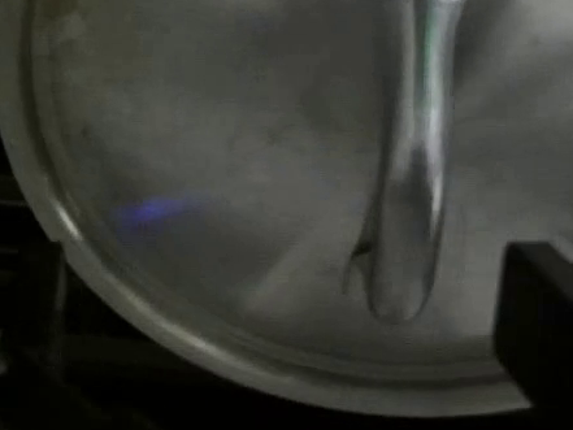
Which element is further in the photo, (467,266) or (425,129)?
(467,266)

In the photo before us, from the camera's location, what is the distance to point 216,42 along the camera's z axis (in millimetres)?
234

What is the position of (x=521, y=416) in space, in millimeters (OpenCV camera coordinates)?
(94, 83, 422)

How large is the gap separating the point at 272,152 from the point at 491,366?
9.2cm

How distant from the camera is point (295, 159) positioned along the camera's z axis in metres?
0.253

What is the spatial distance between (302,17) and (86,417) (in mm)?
149

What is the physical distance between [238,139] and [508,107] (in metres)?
0.066

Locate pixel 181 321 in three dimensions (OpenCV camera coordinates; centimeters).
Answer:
(-3.0, 3.0, 27.3)

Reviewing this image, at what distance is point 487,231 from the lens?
0.264 m

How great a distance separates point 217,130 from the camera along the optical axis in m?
0.249

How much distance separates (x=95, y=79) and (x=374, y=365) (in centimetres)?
12.2

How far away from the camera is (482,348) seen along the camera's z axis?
0.950 ft

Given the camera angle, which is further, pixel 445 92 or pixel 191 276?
pixel 191 276

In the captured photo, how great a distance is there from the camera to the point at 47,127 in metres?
0.245

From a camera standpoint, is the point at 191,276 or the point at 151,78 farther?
the point at 191,276

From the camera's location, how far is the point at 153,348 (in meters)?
0.422

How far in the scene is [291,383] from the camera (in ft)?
0.922

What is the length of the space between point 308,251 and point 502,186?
5.3cm

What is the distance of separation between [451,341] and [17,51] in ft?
0.491

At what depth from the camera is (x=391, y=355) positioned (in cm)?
29.6

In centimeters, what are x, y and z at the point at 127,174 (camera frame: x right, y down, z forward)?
(-4.3, -1.1, 25.7)
